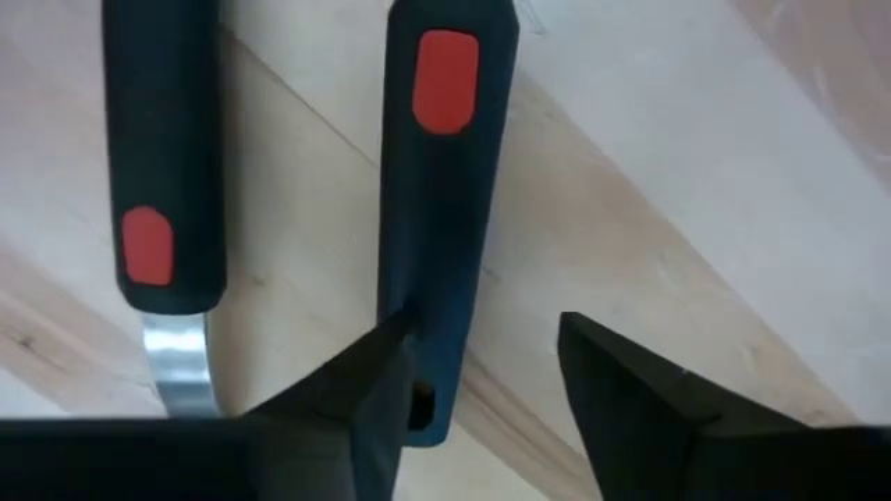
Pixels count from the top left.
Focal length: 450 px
Prompt: With respect to the gripper, is the black handle at x=159, y=32 located on the left or on the right?
Response: left

Prompt: Let me know the depth of the black handle at x=159, y=32. In cm, please. Just the number.
Response: 9.7

Prompt: Looking at this wrist-camera photo, should the end effector go up or down to be pointed right at the black handle at x=159, y=32?
Response: up

